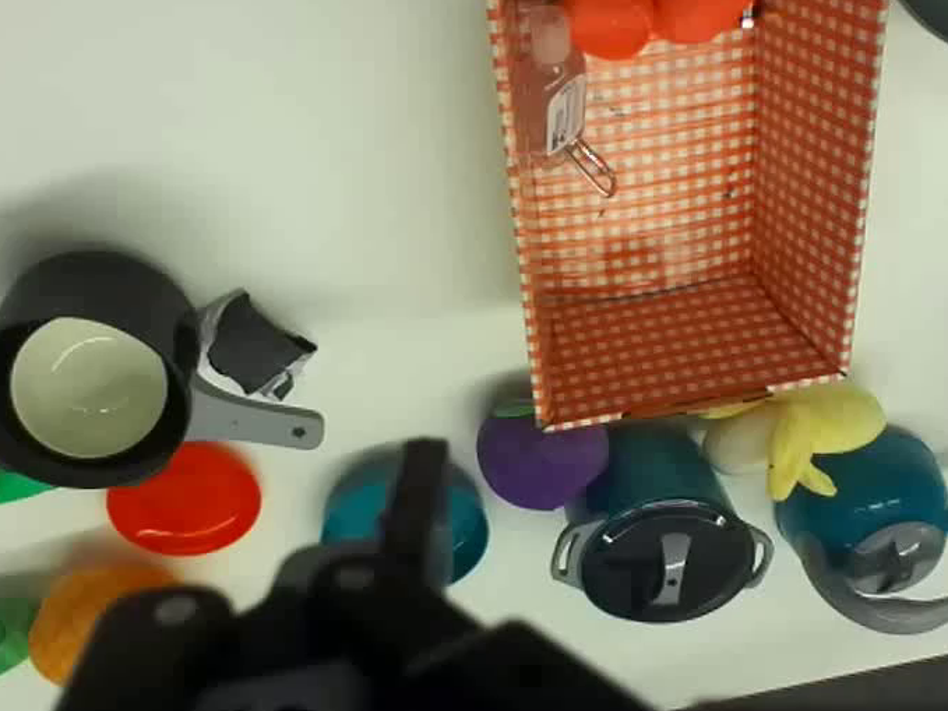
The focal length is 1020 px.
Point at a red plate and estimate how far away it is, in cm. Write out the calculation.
Location: (187, 510)
Edges: (131, 541), (249, 468)
Apparent size = √((249 − 131)² + (541 − 468)²) = 139 px
Actual size ≈ 9.2 cm
Distance = focal length × actual size ÷ apparent size = 1020 × 9.2 ÷ 139 = 67.5 cm
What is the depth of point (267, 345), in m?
0.611
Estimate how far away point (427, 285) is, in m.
0.617
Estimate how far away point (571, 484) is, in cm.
64.2
